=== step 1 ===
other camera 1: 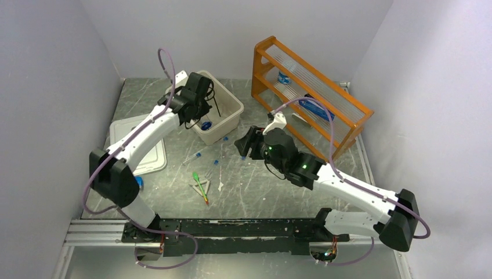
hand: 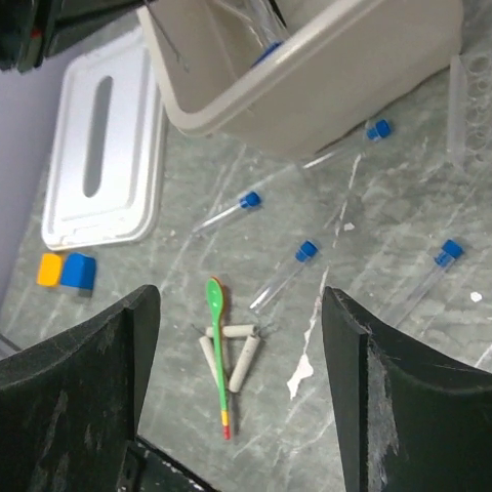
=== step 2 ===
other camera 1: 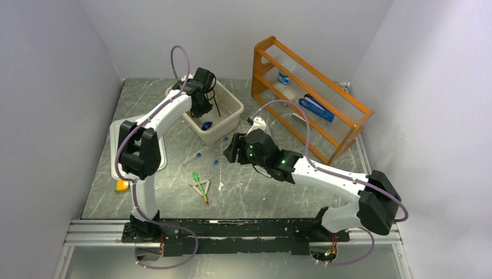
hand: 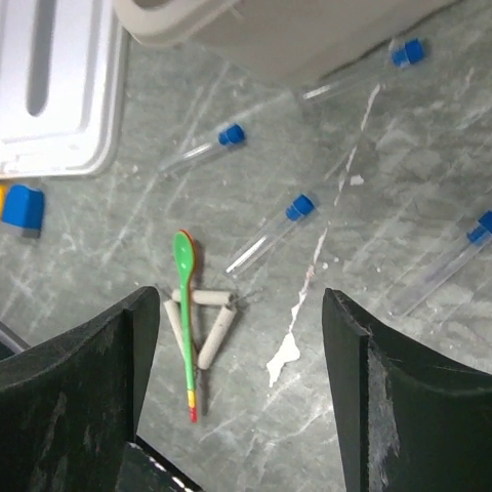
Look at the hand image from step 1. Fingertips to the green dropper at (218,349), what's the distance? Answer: 10.6 inches.
